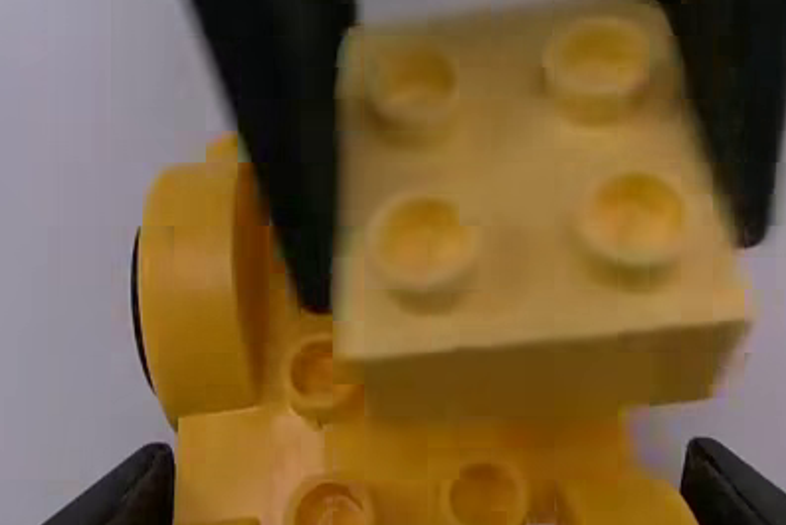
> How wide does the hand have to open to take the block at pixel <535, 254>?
roughly 3.4 cm
